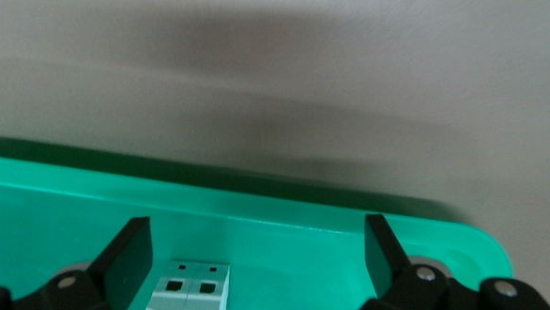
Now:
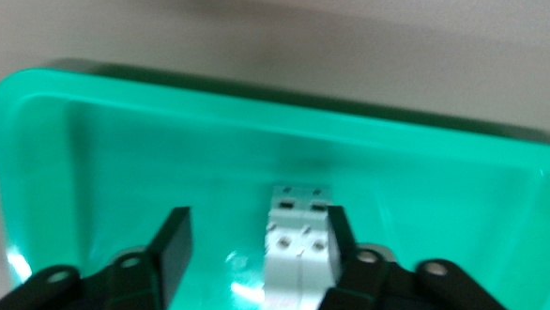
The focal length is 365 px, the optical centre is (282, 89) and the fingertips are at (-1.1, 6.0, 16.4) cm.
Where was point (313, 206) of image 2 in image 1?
[202, 285]
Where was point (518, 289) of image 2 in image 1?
out of view
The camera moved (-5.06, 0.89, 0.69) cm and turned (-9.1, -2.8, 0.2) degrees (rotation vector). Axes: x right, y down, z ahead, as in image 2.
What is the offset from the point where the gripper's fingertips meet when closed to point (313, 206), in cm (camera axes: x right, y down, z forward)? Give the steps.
Same point in image 1: (202, 285)
Lens distortion: small
Without the rotation = (202, 285) rotated by (9.1, 2.8, -0.2) degrees = (226, 214)
Disparity in x = 226 - 313 = -87 px
Pixels from centre = 226 - 282 = -56 px
Depth = (focal length * move right - pixels from centre * move ahead) / disparity = (365 * (-5.06) - (-56) * 0.69) / (-87) = (-1846.9 - (-38.64)) / (-87) = -1808.26 / (-87) = 20.8 cm
Right of the camera = (x - centre x) * depth / focal length = (313 - 282) * 20.8 / 365 = 1.8 cm
Down from the camera = (y - centre y) * depth / focal length = (206 - 89) * 20.8 / 365 = 6.7 cm
Offset = (right, down, depth) - fingertips = (1.8, 6.7, 20.8) - (-1.1, 6.0, 16.4) = (2.9, 0.7, 4.4) cm
Between the fingers? no
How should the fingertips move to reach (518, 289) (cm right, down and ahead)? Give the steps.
Same point in image 1: out of view, so can't triangulate
Depth by eye: about 22.6 cm
Right of the camera: about 14.8 cm
Down from the camera: about 12.6 cm
Offset = (right, down, depth) - fingertips = (14.8, 12.6, 22.6) - (-1.1, 6.0, 16.4) = (15.9, 6.6, 6.2) cm
Between the fingers? no
